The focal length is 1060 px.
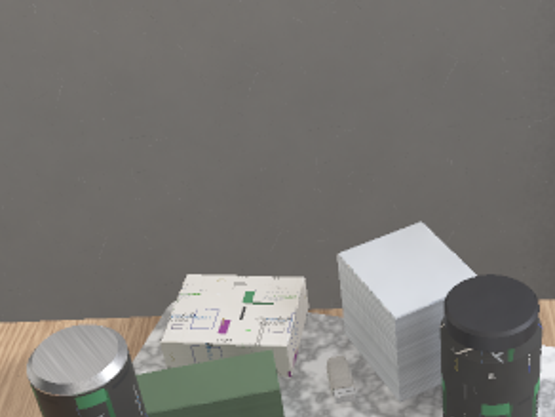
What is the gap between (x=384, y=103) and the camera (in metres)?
1.028

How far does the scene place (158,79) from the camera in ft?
3.391

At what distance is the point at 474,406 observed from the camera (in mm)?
617

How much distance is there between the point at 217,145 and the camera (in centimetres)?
107.2

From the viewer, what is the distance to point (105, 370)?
0.550 m

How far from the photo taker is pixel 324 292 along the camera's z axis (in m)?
1.173

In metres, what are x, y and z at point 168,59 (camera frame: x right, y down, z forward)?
(-0.102, -0.139, 1.021)

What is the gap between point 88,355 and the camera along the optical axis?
56.0 centimetres

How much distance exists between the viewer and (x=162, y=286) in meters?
1.186
